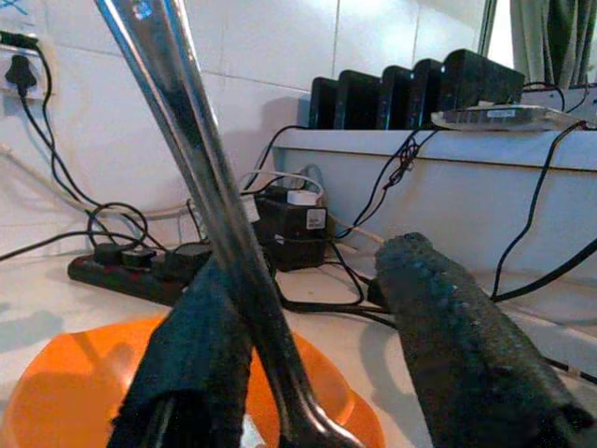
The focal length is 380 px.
Operator: Depth to point [246, 71], please. I need it in m. Roughly is fine.
Robot: about 0.74 meters
Operator: Compute the depth of point [432, 298] in camera coordinates. I need it in m. Roughly is fine.
Robot: about 0.07 meters
Operator: How far is point [468, 168] from where the picture was taken (m)? Roughly is fine.
Robot: about 0.44 meters
Operator: What's the z-distance of point [204, 206] from the camera (m)? Roughly is fine.
Robot: about 0.07 meters
Operator: Point [406, 42] vs point [326, 206]: is the first one nearer the camera? (Y/N)
Robot: N
Operator: I'm checking: point [130, 312] further than 0.69 meters from the camera? (Y/N)
Robot: N
